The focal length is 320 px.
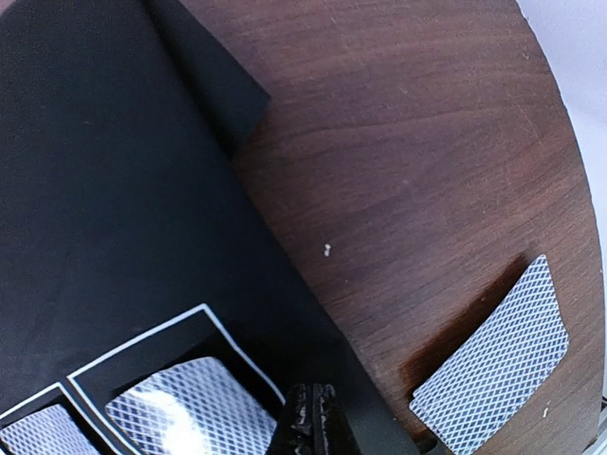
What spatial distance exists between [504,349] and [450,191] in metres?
0.076

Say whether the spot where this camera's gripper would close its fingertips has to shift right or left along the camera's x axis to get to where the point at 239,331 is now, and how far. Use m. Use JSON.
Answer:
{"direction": "left", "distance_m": 0.023}

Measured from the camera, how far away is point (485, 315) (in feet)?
0.398

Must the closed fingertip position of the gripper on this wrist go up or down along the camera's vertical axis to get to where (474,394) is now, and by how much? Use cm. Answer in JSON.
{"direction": "down", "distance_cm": 2.1}

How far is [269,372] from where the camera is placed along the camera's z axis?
0.318ft

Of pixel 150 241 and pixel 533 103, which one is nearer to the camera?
pixel 150 241

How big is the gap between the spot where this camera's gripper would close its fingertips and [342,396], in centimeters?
1.3

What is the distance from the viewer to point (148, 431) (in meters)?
0.092

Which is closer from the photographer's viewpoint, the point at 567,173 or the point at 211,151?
the point at 211,151

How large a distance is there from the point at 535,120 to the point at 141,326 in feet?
0.608

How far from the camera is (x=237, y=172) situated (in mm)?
103

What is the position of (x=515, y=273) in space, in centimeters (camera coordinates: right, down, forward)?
(9.3, 2.2, 12.3)

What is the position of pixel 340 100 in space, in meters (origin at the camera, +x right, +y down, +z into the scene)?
(0.012, -0.044, 0.107)

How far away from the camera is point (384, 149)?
0.363ft

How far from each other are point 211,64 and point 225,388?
0.103 m

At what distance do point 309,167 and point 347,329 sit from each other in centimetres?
5.9

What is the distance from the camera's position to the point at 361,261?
0.364ft

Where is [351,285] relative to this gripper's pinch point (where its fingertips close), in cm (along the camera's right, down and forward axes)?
(1.3, -3.4, 1.9)

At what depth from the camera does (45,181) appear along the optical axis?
8.1 centimetres

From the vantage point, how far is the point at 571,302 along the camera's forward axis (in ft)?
0.433

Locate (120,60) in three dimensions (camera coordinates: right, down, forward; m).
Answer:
(-0.056, -0.050, 0.077)

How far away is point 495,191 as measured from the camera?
0.391 feet

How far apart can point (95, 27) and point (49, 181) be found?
2.04 inches

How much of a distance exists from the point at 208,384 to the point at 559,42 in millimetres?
226

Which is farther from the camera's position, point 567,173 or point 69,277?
point 567,173
